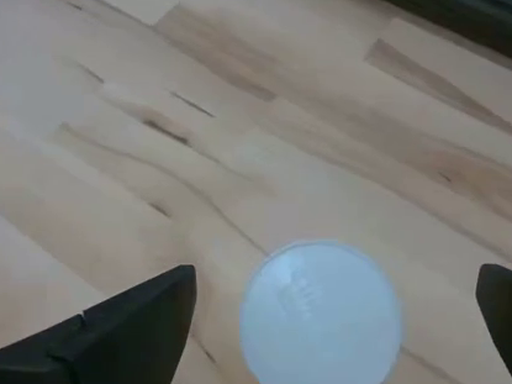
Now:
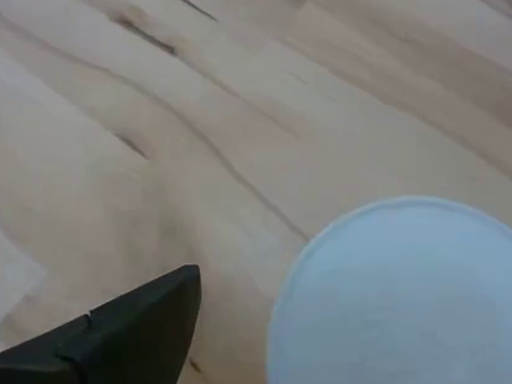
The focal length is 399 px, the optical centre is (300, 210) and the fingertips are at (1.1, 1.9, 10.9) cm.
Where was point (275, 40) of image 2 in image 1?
[255, 126]
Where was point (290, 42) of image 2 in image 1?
[266, 127]
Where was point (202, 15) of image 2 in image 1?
[204, 114]
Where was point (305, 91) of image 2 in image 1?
[277, 162]
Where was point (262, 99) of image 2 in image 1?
[247, 170]
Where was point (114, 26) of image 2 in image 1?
[144, 127]
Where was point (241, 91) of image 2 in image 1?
[232, 166]
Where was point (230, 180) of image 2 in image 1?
[226, 228]
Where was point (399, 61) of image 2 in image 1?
[345, 133]
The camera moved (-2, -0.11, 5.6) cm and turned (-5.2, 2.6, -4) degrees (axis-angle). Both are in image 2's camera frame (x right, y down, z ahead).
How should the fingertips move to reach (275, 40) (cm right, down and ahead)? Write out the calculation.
Match in image 1: (255, 126)
Lens distortion: small
With the camera's turn undone = (255, 126) rotated by (5.2, -2.6, 4) degrees = (243, 83)
Shift in y = 83 − 40 = 43 px
Pixels from centre = 83 − 210 = -127 px
Depth = (focal length × move down − pixels from centre × move ahead) / shift = (399 × (-0.11) − (-127) × 5.6) / 43 = (-43.89 − (-711.2)) / 43 = 667.31 / 43 = 15.5 cm
Right of the camera = (x − centre x) × depth / focal length = (275 − 300) × 15.5 / 399 = -1.0 cm
Down from the camera = (y − centre y) × depth / focal length = (40 − 210) × 15.5 / 399 = -6.6 cm
From the fingertips = (right, down, depth) − fingertips = (-1.0, -6.6, 15.5) − (1.1, 1.9, 10.9) = (-2.1, -8.5, 4.6) cm
Between the fingers? no
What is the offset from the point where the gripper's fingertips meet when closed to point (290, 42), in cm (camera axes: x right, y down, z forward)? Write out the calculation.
Match in image 1: (266, 127)
Lens distortion: small
With the camera's turn undone = (266, 127) rotated by (5.2, -2.6, 4) degrees = (254, 85)
Shift in y = 85 − 42 = 43 px
Pixels from centre = 85 − 210 = -125 px
Depth = (focal length × move down − pixels from centre × move ahead) / shift = (399 × (-0.11) − (-125) × 5.6) / 43 = (-43.89 − (-700)) / 43 = 656.11 / 43 = 15.3 cm
Right of the camera = (x − centre x) × depth / focal length = (290 − 300) × 15.3 / 399 = -0.4 cm
Down from the camera = (y − centre y) × depth / focal length = (42 − 210) × 15.3 / 399 = -6.4 cm
From the fingertips = (right, down, depth) − fingertips = (-0.4, -6.4, 15.3) − (1.1, 1.9, 10.9) = (-1.5, -8.3, 4.4) cm
Between the fingers? no
